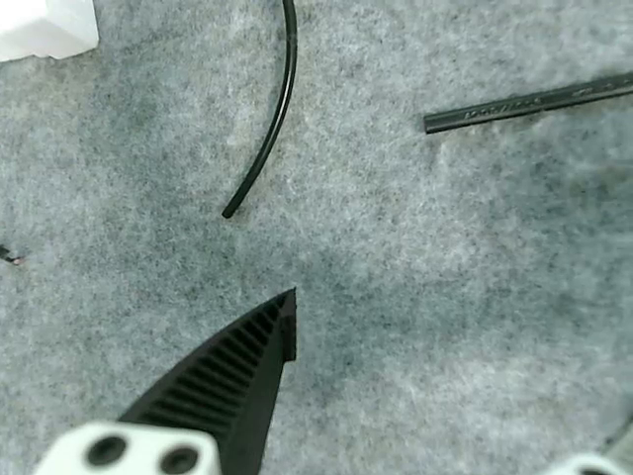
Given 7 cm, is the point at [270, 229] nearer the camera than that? No.
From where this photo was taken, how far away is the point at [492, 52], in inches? 5 in.
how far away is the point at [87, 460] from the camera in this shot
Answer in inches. 3 in.
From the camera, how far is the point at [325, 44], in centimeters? 14 cm.
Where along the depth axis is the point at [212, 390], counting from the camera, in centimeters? 9 cm.
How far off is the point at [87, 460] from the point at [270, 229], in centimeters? 9 cm.
